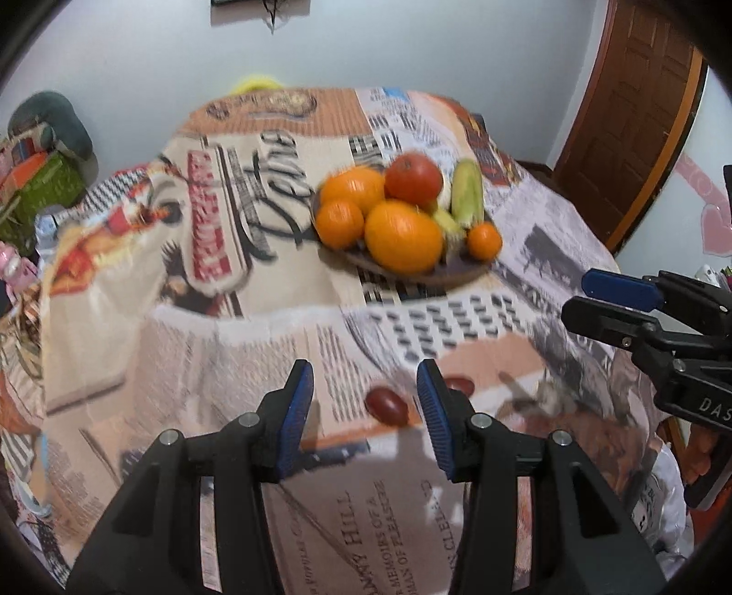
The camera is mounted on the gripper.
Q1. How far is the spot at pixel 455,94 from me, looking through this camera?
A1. 47.1 inches

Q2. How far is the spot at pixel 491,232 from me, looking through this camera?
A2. 9.0 inches

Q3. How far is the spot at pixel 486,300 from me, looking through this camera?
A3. 9.0 inches

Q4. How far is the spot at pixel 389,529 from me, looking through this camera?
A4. 4.3 inches

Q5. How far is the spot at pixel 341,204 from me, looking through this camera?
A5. 8.2 inches

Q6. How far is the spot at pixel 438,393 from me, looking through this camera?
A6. 3.7 inches

